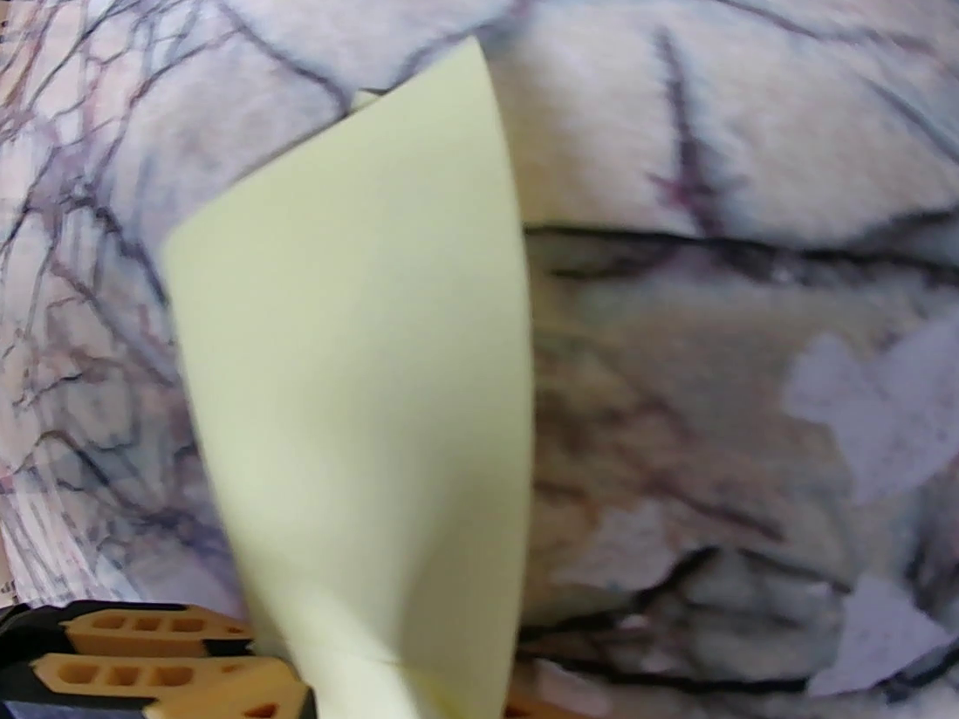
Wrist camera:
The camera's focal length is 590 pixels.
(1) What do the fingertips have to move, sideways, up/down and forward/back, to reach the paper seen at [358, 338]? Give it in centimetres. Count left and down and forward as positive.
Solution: [0.9, -3.8, 4.6]
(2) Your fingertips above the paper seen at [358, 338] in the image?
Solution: no
